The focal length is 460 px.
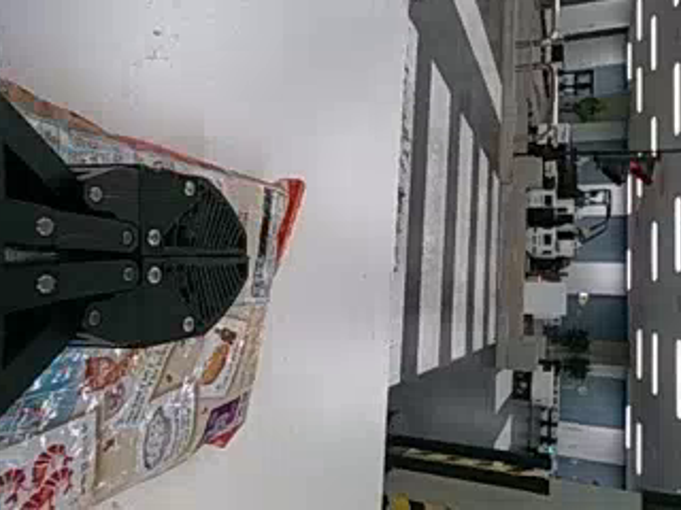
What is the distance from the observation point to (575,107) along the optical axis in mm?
13450

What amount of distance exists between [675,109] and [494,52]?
409.8 centimetres

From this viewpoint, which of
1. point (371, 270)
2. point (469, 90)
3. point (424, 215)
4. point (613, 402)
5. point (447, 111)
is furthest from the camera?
point (613, 402)

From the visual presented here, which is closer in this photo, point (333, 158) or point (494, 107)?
point (333, 158)

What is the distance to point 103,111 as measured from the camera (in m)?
0.244

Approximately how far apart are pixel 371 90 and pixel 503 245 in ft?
21.362

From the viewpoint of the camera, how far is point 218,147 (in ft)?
1.031

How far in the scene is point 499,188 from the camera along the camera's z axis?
20.686 feet

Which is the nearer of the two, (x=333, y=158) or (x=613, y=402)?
(x=333, y=158)

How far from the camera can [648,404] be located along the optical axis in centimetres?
967.1

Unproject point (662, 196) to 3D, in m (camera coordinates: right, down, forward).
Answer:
(6.526, -1.190, 8.657)

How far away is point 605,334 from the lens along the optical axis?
13.550 meters

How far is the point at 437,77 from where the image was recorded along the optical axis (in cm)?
343.0

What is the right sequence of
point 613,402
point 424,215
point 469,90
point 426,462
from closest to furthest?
point 426,462
point 424,215
point 469,90
point 613,402

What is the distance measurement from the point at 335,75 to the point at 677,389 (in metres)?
8.958

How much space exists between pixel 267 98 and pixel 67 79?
0.504 ft

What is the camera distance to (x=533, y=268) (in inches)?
372.78

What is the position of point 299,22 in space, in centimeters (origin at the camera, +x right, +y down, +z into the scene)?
(-3.4, -19.9, 39.7)

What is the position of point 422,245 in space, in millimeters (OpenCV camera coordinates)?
(576, -67, 3177)

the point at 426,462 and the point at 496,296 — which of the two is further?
the point at 496,296

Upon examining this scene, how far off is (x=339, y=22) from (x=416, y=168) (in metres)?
2.637

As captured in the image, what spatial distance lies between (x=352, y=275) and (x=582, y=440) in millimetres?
15982

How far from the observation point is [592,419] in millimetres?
13411
